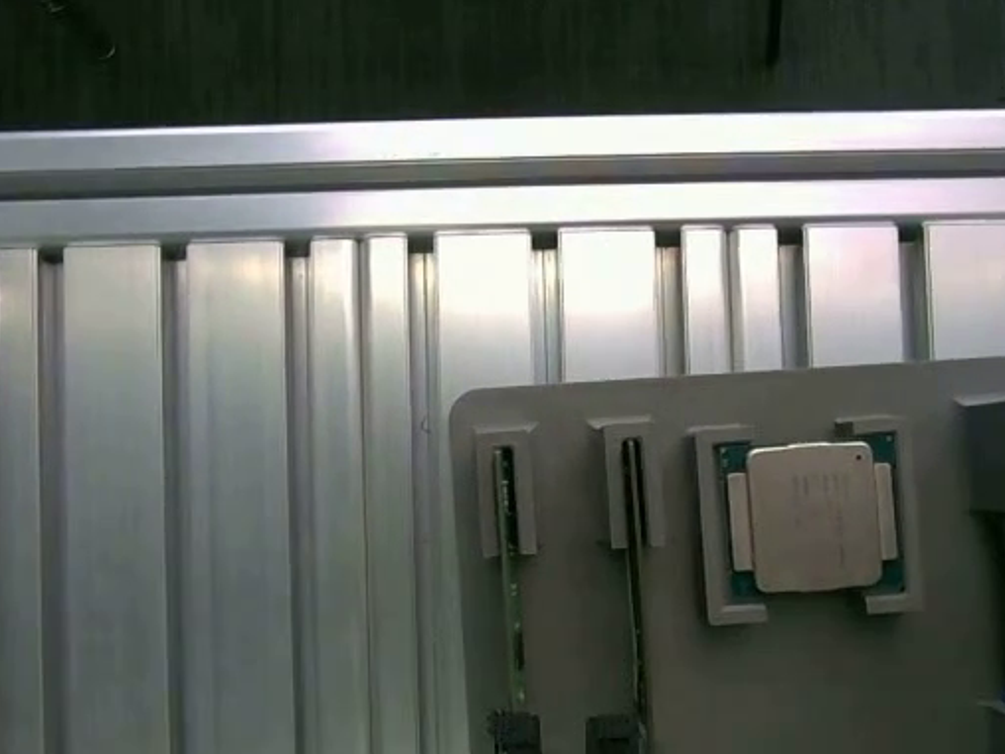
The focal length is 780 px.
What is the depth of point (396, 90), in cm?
110.4
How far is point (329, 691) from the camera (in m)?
0.24
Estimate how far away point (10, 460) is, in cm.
24.5
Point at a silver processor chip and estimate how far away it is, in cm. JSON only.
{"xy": [814, 491], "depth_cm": 22.8}
